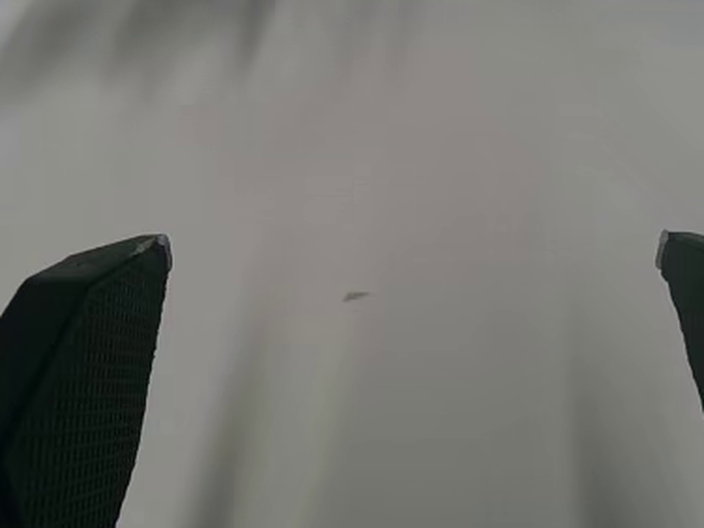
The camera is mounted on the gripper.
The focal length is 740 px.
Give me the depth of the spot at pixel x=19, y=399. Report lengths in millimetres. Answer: I'd say 63 millimetres.
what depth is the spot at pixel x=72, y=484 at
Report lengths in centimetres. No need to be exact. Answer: It's 7 centimetres away.
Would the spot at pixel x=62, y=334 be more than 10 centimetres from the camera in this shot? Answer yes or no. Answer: No.
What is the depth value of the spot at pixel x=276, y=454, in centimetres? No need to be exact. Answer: Approximately 18 centimetres.
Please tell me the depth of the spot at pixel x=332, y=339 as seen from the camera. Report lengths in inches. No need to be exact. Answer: About 8 inches.
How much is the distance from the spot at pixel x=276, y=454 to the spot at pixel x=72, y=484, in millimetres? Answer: 113 millimetres or so.
